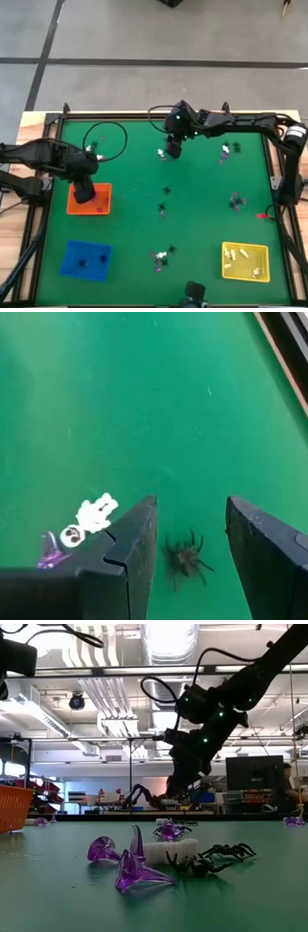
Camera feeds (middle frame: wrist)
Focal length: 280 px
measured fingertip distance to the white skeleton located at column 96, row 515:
7.6 cm.
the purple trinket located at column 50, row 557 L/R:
Left.
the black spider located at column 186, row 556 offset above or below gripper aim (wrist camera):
Down: 5.2 cm.
